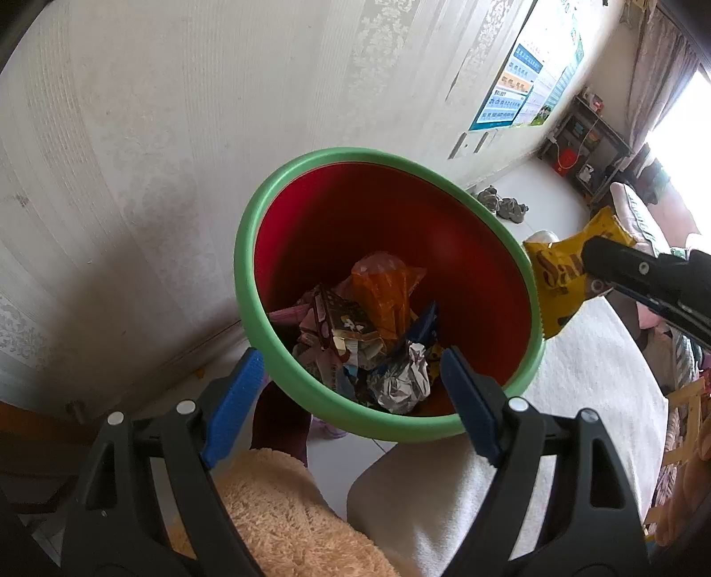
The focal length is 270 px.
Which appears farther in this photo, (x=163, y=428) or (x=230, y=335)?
(x=230, y=335)

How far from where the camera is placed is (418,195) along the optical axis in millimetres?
275

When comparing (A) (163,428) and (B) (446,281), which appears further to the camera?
(B) (446,281)

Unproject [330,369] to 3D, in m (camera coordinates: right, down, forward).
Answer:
(-0.020, 0.075, 0.222)

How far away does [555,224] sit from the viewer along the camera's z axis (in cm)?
124.1

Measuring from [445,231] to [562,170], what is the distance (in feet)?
8.08

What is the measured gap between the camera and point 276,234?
0.22 meters

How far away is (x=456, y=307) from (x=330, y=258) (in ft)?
0.52

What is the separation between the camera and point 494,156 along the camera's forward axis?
0.94 meters

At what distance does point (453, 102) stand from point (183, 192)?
1.616ft

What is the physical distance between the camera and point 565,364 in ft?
0.68

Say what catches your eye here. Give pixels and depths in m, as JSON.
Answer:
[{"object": "crumpled foil ball", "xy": [402, 381], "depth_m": 0.230}, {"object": "orange plastic bag", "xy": [386, 289], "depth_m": 0.298}, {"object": "brown printed wrapper", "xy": [342, 318], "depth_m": 0.253}, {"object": "cream blanket", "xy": [577, 377], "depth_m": 0.203}, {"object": "yellow snack bag", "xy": [555, 275], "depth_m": 0.112}, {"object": "pale patterned wall", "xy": [177, 132], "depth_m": 0.174}]

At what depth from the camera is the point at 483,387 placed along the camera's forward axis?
78mm

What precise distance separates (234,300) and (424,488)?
0.42 meters

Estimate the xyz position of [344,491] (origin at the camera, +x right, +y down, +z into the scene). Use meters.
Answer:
(-0.024, 0.500, 0.504)

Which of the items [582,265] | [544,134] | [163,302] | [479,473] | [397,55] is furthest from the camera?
[544,134]

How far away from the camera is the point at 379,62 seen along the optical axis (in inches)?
9.92

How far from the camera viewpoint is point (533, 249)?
4.79 inches
